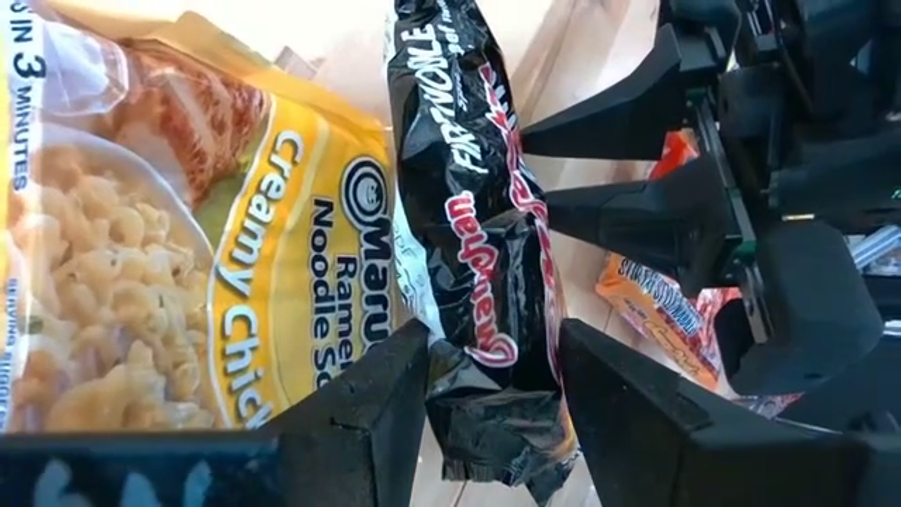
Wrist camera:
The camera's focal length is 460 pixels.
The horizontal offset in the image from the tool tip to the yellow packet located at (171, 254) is 6.6cm left.
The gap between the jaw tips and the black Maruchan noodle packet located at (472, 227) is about 2.9cm.
